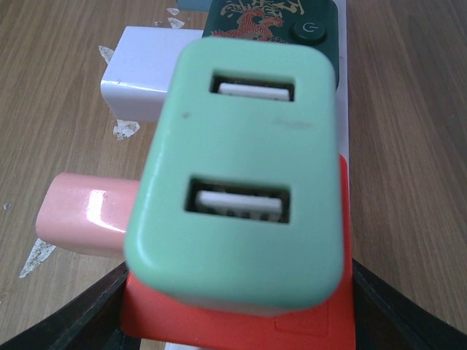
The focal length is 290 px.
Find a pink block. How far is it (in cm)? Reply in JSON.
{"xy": [83, 218], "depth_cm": 9.7}
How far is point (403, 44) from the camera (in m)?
0.239
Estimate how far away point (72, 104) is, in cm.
21.1
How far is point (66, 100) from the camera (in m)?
0.213
